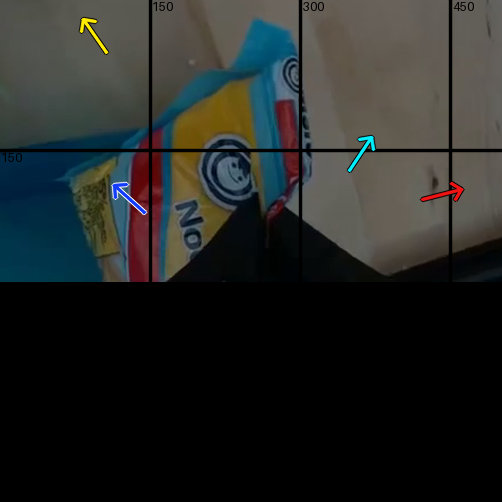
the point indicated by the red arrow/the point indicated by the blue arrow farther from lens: the point indicated by the red arrow
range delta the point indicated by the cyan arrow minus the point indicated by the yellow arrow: 4.2 cm
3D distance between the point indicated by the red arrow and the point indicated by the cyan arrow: 7.2 cm
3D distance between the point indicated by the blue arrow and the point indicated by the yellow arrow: 9.2 cm
